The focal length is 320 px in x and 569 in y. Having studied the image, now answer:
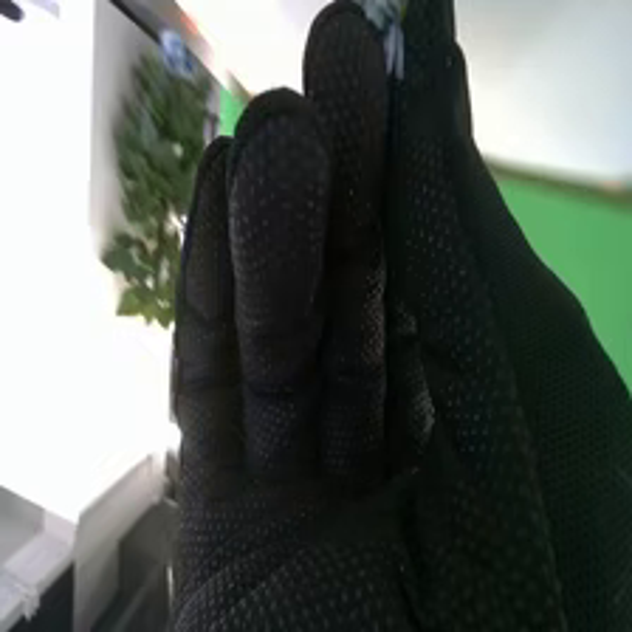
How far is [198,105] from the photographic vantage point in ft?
9.010

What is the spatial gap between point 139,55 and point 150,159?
53.6 centimetres

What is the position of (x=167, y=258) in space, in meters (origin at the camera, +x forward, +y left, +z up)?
(2.795, 1.330, 0.276)

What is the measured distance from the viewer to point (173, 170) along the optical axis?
257.2cm

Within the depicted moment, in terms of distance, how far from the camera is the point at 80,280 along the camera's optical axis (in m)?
2.436

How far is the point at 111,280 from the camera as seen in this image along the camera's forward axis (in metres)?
2.642

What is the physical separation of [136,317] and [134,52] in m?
1.229

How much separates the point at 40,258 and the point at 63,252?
14.8cm

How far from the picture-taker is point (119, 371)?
284.2 centimetres

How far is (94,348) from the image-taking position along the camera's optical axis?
8.503 ft

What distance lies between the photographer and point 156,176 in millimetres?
2556

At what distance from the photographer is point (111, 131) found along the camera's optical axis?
8.165 ft

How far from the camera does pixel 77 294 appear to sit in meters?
2.425

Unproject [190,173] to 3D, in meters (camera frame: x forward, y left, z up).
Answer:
(2.670, 1.081, 0.664)

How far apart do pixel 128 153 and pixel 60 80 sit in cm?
47.6

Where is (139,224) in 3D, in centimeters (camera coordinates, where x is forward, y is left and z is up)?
(260.5, 147.4, 41.5)

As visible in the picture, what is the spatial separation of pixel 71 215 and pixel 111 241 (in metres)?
0.279

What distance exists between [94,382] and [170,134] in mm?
1319
